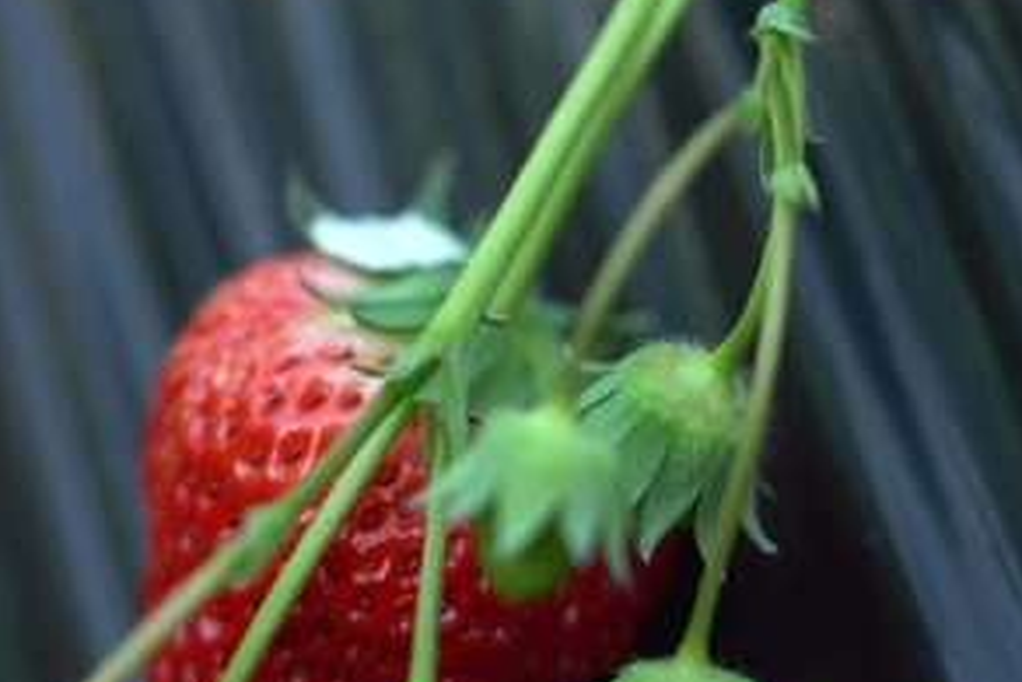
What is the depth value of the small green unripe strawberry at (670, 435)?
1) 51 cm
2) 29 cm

2)

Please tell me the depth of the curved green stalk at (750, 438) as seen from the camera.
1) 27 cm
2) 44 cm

1)

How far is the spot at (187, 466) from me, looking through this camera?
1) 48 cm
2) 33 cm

2)

